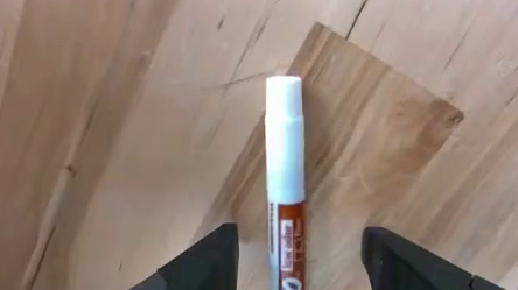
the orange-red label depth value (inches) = 4.0
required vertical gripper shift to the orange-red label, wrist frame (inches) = down by 0.1
